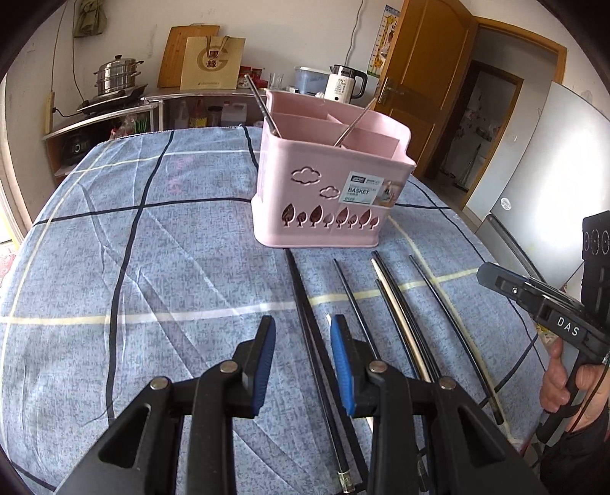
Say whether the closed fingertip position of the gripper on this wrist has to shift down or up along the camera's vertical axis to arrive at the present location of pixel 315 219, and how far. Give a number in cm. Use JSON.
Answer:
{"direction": "up", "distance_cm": 7.7}

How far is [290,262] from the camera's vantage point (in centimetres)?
22.1

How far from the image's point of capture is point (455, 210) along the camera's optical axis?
2325mm

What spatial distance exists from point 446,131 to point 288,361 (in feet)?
11.044

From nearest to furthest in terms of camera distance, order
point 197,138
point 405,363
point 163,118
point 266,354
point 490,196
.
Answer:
point 266,354 → point 405,363 → point 197,138 → point 163,118 → point 490,196

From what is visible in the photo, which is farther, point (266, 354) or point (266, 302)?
point (266, 302)

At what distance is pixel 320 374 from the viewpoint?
0.504 ft

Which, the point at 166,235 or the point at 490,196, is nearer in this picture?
the point at 166,235

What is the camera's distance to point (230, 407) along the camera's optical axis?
0.062m

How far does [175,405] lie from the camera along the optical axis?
61mm

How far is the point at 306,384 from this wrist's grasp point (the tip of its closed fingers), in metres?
0.053

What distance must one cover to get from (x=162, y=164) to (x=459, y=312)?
46.6cm

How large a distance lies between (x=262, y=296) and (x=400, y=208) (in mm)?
275

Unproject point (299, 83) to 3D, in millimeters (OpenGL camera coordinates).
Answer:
(-11, 1086, -1130)

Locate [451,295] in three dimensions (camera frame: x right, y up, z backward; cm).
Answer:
(18.2, -4.0, -24.0)

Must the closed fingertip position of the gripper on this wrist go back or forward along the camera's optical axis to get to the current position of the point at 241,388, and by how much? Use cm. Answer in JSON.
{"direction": "back", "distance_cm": 6.1}

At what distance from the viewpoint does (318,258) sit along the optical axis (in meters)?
0.233

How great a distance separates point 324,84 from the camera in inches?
43.33

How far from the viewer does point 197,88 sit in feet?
2.899

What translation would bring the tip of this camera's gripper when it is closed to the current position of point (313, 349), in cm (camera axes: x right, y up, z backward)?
(0.9, -3.0, -3.4)

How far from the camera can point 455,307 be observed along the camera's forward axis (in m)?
0.229

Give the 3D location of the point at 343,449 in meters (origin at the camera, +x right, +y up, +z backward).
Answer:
(0.028, -0.125, -0.118)

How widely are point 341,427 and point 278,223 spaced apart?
182mm

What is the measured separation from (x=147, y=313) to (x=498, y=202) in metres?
1.175

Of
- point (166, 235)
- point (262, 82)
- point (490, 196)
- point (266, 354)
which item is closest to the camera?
point (266, 354)

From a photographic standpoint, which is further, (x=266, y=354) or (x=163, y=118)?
(x=163, y=118)
